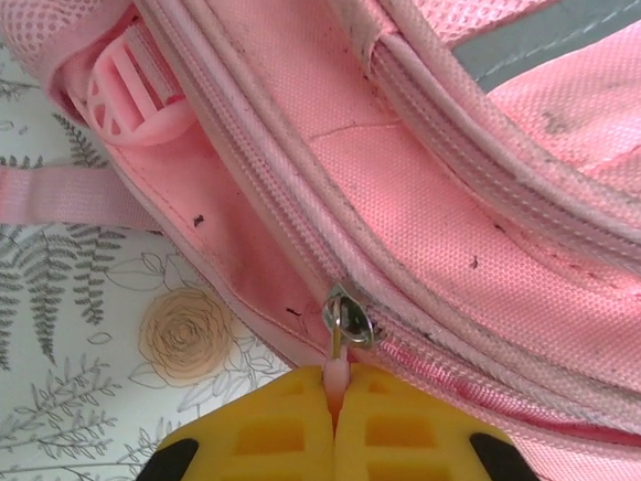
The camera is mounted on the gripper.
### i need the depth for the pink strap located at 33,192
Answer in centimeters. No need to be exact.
The camera is 19 centimeters from the pink strap located at 33,192.

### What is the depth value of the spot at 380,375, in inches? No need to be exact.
Maybe 3 inches.

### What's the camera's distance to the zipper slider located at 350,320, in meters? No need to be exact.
0.08 meters, roughly.

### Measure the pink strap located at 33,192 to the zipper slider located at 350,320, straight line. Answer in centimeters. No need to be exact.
17 centimeters or so.

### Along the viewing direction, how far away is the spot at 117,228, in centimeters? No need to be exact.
Somewhere near 19 centimeters.

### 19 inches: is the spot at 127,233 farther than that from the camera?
no

